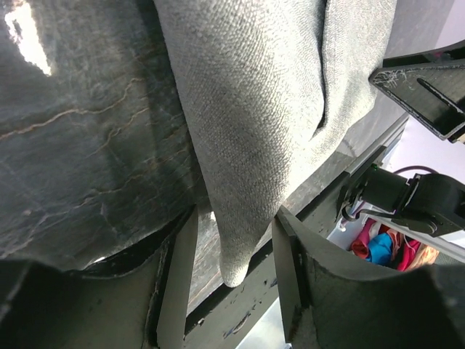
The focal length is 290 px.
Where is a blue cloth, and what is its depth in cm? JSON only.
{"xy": [380, 246], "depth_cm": 81.8}
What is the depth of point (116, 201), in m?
0.11
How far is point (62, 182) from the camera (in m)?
0.09
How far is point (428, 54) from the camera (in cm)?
25.3
